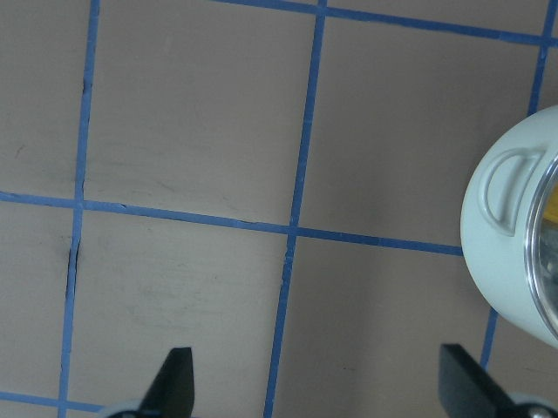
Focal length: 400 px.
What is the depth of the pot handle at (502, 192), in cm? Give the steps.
Real span: about 6.7 cm
Edge pixels: (491, 224), (518, 148)
Apparent span = sqrt((518 - 491)^2 + (224 - 148)^2) = 81 px
Depth = focal length * real span / apparent span = 400 * 6.7 / 81 = 33.1 cm
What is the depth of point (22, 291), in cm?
46.0
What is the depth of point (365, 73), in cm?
43.6
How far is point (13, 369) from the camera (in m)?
0.470
